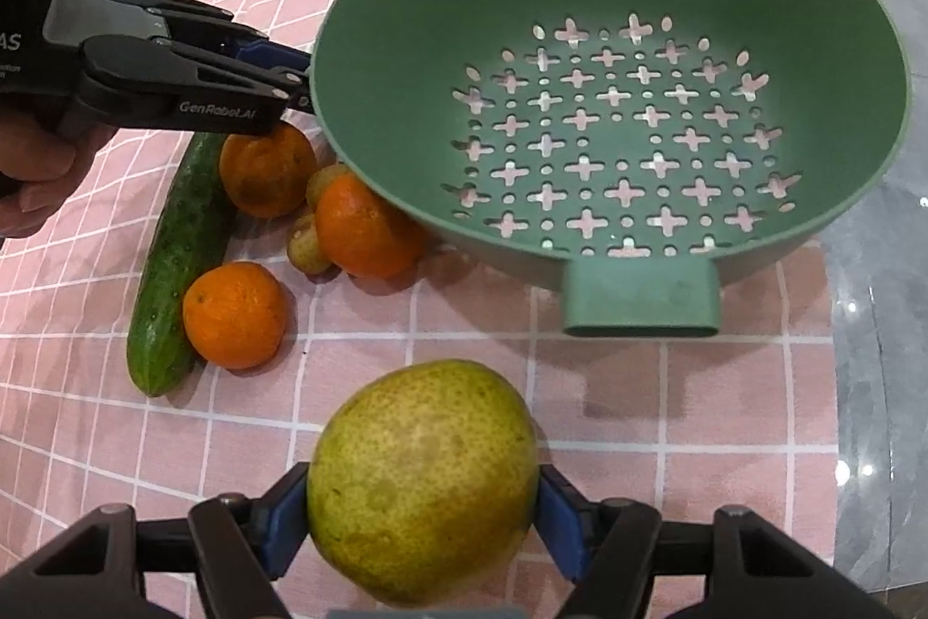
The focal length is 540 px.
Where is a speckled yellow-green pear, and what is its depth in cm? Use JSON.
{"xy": [423, 483], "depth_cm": 10.8}
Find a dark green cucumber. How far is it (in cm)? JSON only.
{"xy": [175, 267], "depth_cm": 22.8}
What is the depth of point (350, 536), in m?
0.11
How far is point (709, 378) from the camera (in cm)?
16.7
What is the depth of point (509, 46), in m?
0.23
